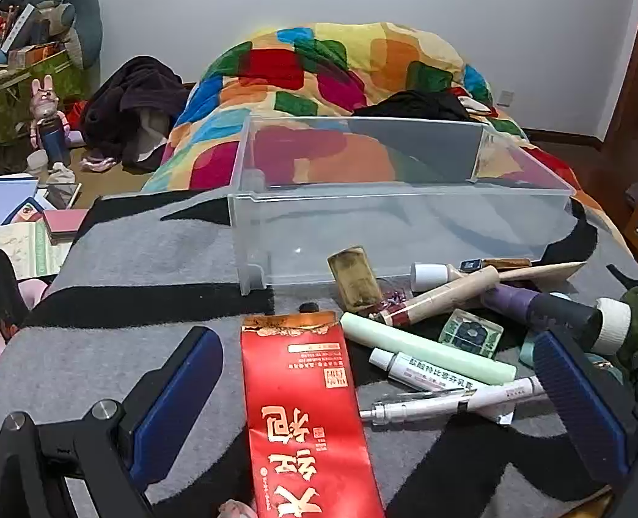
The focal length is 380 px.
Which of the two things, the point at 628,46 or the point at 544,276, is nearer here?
the point at 544,276

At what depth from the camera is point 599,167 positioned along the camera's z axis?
70.48 inches

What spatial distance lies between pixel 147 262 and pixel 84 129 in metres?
0.836

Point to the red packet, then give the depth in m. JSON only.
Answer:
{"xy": [311, 434], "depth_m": 0.164}

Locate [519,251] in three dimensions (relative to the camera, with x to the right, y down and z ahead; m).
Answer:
(0.163, -0.004, 0.276)

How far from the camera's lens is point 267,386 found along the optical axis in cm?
17.6

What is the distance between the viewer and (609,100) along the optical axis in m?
1.775

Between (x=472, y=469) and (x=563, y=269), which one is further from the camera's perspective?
(x=563, y=269)

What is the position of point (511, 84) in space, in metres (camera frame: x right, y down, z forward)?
(1.075, -0.992, 1.768)

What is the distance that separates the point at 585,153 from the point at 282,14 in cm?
203.5

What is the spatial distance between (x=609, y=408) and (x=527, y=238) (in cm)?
24.1

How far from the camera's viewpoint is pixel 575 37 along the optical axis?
4.973 ft

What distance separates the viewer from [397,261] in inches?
10.32

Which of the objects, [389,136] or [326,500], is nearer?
[326,500]

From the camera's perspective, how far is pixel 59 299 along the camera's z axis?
0.756ft

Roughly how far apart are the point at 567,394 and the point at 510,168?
304 mm

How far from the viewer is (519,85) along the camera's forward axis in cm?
177.1

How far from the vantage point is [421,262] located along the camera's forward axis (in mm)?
267
